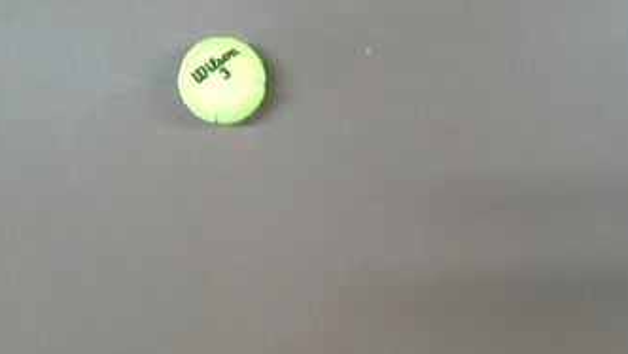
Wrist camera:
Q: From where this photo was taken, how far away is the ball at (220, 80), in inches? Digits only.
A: 22.0
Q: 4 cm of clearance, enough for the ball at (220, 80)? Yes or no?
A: No.
